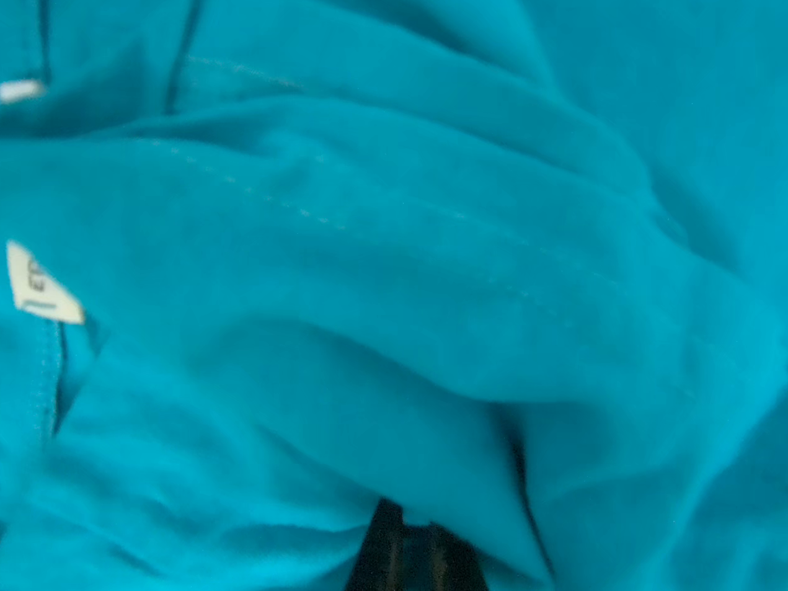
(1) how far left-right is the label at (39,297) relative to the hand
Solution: Just about 80 mm left.
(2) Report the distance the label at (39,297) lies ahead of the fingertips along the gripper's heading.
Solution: Roughly 18 mm.
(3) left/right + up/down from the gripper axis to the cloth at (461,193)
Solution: 9 mm right and 68 mm up, then it's aligned.
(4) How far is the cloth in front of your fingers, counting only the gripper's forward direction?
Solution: Around 9 mm forward.
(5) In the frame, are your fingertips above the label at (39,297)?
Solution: No.
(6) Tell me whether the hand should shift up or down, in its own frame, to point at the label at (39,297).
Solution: In the gripper's frame, the vertical direction toward the label at (39,297) is up.
